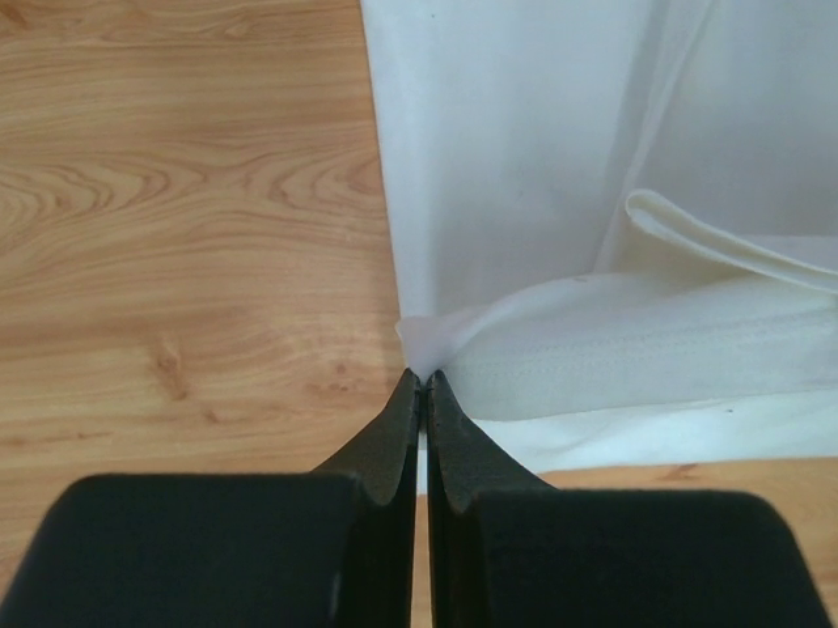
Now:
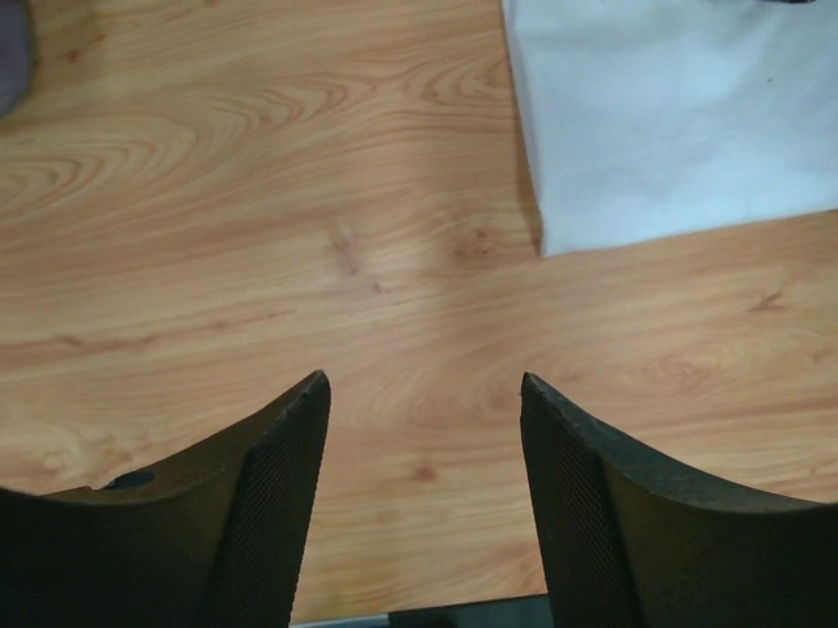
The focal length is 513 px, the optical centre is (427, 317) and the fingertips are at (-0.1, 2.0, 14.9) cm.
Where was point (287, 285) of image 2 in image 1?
[101, 404]
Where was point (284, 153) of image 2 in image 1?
[91, 248]
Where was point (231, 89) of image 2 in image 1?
[14, 160]
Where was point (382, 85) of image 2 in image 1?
[217, 176]
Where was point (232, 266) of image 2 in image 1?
[30, 375]
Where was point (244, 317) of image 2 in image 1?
[47, 435]
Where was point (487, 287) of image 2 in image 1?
[347, 428]
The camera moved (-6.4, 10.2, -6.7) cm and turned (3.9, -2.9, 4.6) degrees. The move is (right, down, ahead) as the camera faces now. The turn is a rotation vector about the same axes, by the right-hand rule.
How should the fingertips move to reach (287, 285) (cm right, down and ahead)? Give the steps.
In image 1: (101, 404)
Lens distortion: small
Corrected for the turn = (101, 404) rotated by (-3.9, 2.9, -4.6) degrees = (141, 462)
Parallax in y = 462 − 285 = 177 px
Pixels from centre = 462 − 317 = 145 px
Depth = (focal length × move down − pixels from centre × move ahead) ÷ parallax = (513 × 10.2 − 145 × (-6.7)) ÷ 177 = (5232.6 − (-971.5)) ÷ 177 = 6204.1 ÷ 177 = 35.1 cm
Right of the camera = (x − centre x) × depth ÷ focal length = (287 − 427) × 35.1 ÷ 513 = -9.6 cm
Down from the camera = (y − centre y) × depth ÷ focal length = (285 − 317) × 35.1 ÷ 513 = -2.2 cm
From the fingertips = (right, down, depth) − fingertips = (-9.6, -2.2, 35.1) − (-0.1, 2.0, 14.9) = (-9.5, -4.2, 20.2) cm
Would the fingertips close on that exact spot? no
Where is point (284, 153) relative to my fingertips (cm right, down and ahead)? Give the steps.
In image 1: (91, 248)
Lens distortion: small
Corrected for the turn = (91, 248) rotated by (-3.9, 2.9, -4.6) degrees = (126, 310)
Parallax in x = 126 − 284 = -158 px
Pixels from centre = 126 − 427 = -301 px
Depth = (focal length × move right − pixels from centre × move ahead) ÷ parallax = (513 × (-6.4) − (-301) × (-6.7)) ÷ (-158) = (-3283.2 − 2016.7) ÷ (-158) = -5299.9 ÷ (-158) = 33.5 cm
Right of the camera = (x − centre x) × depth ÷ focal length = (284 − 427) × 33.5 ÷ 513 = -9.3 cm
Down from the camera = (y − centre y) × depth ÷ focal length = (153 − 317) × 33.5 ÷ 513 = -10.7 cm
From the fingertips = (right, down, depth) − fingertips = (-9.3, -10.7, 33.5) − (-0.1, 2.0, 14.9) = (-9.2, -12.7, 18.6) cm
Would the fingertips close on that exact spot? no
